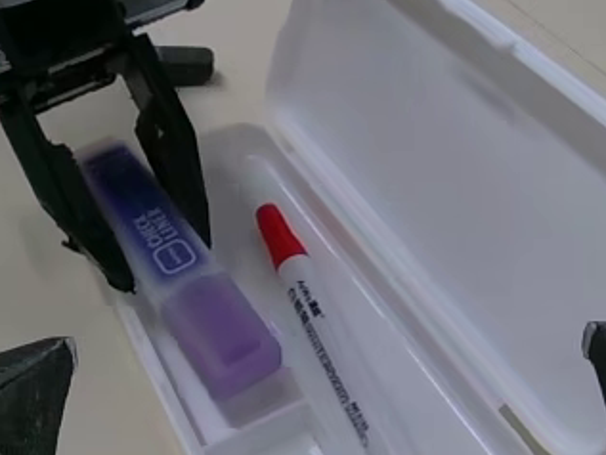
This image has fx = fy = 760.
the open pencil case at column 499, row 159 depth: 9.0 inches
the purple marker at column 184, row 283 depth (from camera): 9.6 inches
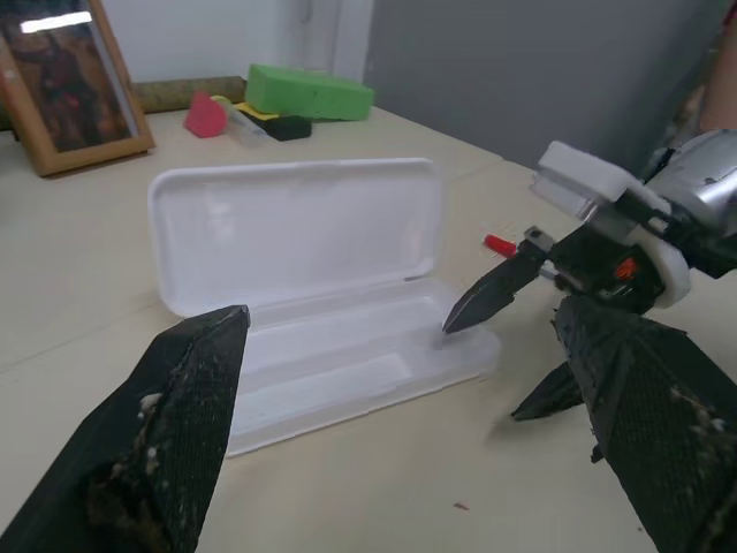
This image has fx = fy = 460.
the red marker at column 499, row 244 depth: 17.0 inches
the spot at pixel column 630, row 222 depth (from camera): 8.0 inches
